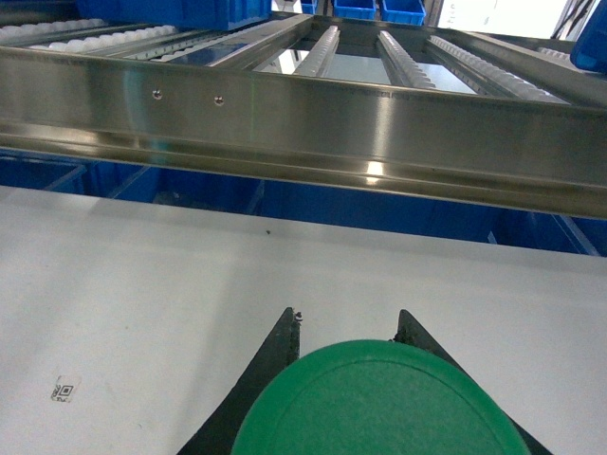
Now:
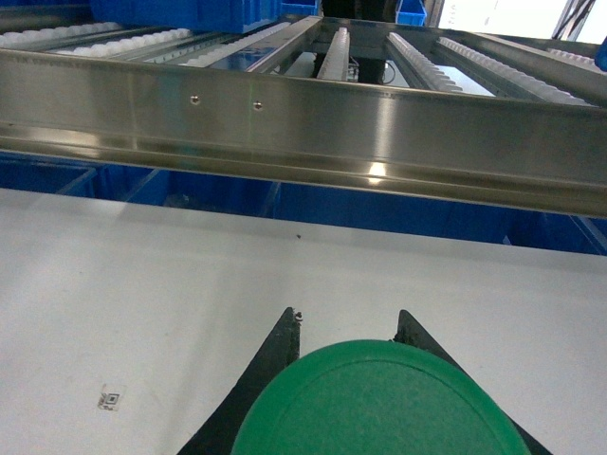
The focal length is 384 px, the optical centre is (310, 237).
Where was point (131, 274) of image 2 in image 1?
[97, 268]
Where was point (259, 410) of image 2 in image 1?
on the gripper
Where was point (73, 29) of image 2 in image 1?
[56, 25]
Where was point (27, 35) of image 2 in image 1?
[7, 30]
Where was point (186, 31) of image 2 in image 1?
[171, 28]
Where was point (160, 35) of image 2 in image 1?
[143, 32]
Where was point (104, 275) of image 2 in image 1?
[70, 268]
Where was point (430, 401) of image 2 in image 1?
on the gripper
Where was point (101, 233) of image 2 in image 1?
[71, 227]
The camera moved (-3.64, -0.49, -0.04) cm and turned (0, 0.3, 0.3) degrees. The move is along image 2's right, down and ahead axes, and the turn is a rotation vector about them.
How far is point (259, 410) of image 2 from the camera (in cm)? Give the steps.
Same point in image 1: it moves with the camera, so can't triangulate
Estimated depth ≈ 6.5 cm
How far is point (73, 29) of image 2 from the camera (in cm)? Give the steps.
Same point in image 1: (56, 25)
Lens distortion: small
Corrected for the turn = (56, 25) rotated by (0, -0.3, -0.3) degrees = (52, 26)
Parallax in x = 52 - 73 = -21 px
Pixels from centre = 52 - 310 = -258 px
Depth = (focal length * move right - pixels from centre * move ahead) / parallax = (384 * (-3.64) - (-258) * (-0.04)) / (-21) = (-1397.76 - 10.32) / (-21) = -1408.08 / (-21) = 67.1 cm
